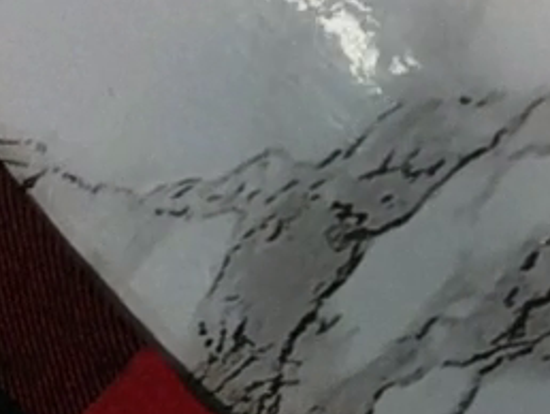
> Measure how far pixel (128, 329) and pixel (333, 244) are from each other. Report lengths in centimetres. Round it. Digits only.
3
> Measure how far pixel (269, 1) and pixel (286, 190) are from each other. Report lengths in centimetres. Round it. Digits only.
2
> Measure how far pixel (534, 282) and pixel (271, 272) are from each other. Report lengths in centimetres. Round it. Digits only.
3
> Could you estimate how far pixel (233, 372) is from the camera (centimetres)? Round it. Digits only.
9
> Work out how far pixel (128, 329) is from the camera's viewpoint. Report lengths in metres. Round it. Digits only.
0.09
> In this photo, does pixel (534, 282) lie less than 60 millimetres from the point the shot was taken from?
No.
